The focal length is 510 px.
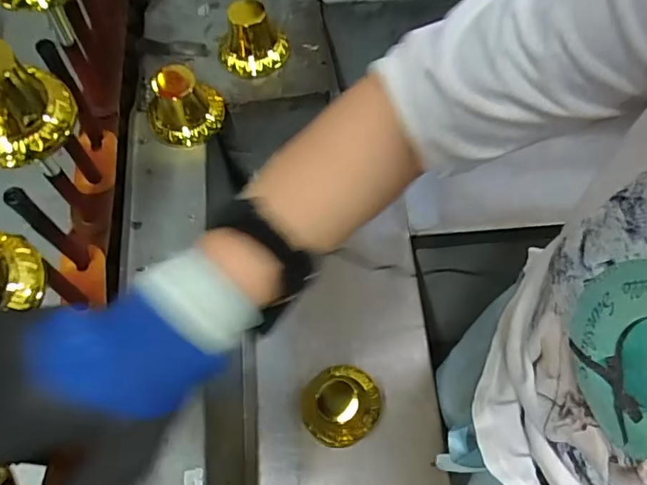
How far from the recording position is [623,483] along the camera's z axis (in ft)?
0.798

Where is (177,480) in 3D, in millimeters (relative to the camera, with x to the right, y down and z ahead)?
(-143, 234, 486)

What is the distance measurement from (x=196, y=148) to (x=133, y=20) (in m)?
0.307

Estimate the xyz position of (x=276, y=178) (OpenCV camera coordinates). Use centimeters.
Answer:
(-2.8, -3.8, 32.2)

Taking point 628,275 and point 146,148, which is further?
point 146,148

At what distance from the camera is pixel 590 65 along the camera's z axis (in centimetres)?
24.9

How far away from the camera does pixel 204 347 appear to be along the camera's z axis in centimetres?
28.2

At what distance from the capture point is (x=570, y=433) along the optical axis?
0.283m

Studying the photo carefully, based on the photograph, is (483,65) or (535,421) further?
(535,421)

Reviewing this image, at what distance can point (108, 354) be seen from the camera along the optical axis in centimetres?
26.1

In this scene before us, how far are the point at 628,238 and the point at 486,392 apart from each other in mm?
234

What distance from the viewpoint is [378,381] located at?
0.728 meters

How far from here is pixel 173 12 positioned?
2.669 feet

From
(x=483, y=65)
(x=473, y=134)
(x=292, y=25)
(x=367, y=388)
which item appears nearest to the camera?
(x=483, y=65)

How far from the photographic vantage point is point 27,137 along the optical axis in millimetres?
421

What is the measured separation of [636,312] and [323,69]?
0.578 m

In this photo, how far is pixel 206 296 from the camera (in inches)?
11.23

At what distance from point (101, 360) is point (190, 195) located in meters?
0.404

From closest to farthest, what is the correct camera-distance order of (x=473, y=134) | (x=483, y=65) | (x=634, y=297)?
(x=634, y=297) < (x=483, y=65) < (x=473, y=134)

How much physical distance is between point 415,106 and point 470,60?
41mm

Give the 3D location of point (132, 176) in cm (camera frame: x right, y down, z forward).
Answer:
(-23.6, -7.9, 65.0)

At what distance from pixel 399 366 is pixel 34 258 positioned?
0.505 meters

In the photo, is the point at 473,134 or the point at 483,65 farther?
the point at 473,134
